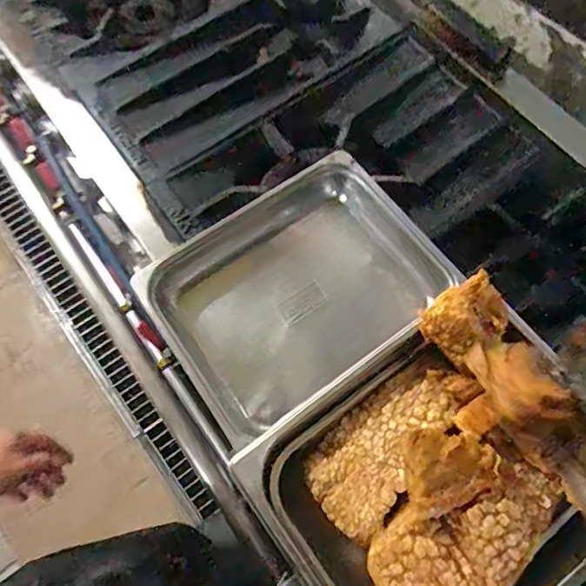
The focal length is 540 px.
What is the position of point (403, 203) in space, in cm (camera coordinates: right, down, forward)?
(15.7, -12.8, 76.6)

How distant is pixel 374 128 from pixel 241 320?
37.2 cm

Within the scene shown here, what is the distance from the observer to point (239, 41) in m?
0.898

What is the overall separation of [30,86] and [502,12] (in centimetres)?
85.9

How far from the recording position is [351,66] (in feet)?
2.800

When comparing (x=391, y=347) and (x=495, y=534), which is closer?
(x=495, y=534)

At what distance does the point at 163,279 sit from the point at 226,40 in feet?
1.580

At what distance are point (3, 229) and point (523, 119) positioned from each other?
1.525m

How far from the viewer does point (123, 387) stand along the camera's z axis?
58.61 inches

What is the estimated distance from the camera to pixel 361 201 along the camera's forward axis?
70.3 centimetres

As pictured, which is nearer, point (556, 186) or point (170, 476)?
point (556, 186)

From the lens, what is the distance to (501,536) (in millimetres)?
468

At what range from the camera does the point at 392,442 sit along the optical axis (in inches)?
20.43

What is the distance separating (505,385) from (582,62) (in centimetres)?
76.0

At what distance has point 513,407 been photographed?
1.512 feet

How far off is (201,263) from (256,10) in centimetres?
49.6

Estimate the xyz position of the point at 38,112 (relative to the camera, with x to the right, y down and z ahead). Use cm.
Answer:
(-42.9, -30.4, 91.0)

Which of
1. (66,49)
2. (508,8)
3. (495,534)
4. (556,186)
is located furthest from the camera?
(508,8)

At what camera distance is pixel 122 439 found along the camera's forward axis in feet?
4.661

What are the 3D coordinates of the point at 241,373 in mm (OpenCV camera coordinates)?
(-61, 96, 641)

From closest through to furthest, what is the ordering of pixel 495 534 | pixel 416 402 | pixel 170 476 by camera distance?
1. pixel 495 534
2. pixel 416 402
3. pixel 170 476

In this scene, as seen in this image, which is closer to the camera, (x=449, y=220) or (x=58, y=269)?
(x=449, y=220)

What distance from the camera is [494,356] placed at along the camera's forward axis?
1.636 ft
